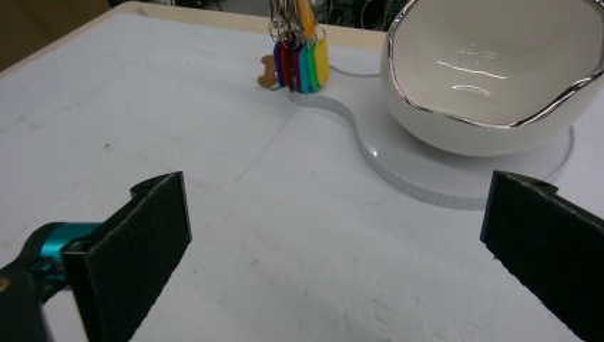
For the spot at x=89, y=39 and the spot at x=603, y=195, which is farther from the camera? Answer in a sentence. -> The spot at x=89, y=39 is more distant.
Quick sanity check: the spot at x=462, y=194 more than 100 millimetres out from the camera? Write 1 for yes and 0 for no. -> 1
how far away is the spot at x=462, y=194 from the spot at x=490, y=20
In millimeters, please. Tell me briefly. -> 134 millimetres
